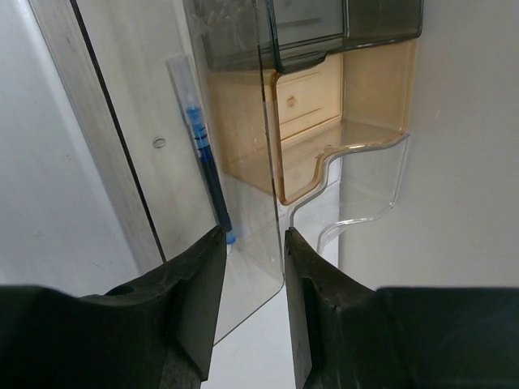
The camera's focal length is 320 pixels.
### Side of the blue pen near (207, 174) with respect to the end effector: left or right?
left

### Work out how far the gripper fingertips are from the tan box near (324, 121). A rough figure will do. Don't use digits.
nineteen centimetres

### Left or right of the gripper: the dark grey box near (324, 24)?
right

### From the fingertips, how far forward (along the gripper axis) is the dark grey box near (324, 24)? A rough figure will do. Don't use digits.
nineteen centimetres

